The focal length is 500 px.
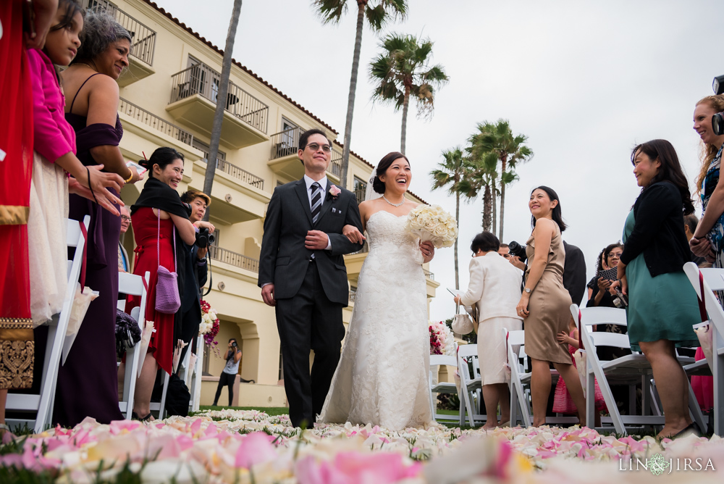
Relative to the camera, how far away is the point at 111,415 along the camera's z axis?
287 centimetres

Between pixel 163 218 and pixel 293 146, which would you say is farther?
pixel 293 146

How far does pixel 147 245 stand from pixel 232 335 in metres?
17.4

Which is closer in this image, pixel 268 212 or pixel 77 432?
pixel 77 432

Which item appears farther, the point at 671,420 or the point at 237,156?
the point at 237,156

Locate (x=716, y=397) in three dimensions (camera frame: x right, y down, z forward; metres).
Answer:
(2.09, 0.92, 2.95)

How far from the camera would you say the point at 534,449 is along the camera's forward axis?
7.13 feet

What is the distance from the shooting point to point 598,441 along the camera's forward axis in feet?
8.67

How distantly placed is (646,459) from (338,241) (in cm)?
305

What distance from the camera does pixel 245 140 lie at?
22766 mm

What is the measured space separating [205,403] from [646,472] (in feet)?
52.6

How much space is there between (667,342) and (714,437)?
3.83 ft

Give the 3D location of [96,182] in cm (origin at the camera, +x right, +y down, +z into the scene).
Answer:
(-140, -31, 264)

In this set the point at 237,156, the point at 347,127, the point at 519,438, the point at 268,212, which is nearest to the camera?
the point at 519,438

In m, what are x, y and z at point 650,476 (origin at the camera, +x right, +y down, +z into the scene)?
(0.49, 0.40, 0.85)

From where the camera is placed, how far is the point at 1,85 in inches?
84.0

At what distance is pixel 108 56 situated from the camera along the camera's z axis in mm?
3184

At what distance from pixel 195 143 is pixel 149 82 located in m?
3.06

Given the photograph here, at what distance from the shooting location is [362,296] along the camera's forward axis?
15.9ft

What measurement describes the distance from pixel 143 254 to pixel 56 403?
2.02 metres

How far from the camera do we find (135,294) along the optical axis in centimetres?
403

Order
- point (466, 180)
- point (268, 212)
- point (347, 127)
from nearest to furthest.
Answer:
point (268, 212) → point (347, 127) → point (466, 180)

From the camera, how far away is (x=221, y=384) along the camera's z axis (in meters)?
15.1
